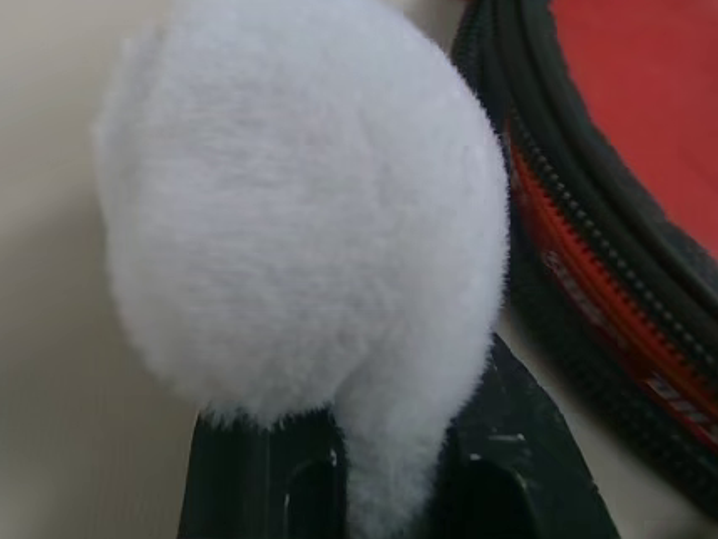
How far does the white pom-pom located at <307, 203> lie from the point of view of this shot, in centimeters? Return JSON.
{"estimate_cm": 5.6}
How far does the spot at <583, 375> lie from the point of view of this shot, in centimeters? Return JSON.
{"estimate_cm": 10.9}
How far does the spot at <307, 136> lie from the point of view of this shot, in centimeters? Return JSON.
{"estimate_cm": 5.7}
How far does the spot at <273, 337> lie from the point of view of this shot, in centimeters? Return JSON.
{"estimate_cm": 5.6}
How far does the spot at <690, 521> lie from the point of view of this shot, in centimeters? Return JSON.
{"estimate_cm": 10.5}
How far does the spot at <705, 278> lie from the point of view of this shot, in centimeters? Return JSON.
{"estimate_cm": 9.1}
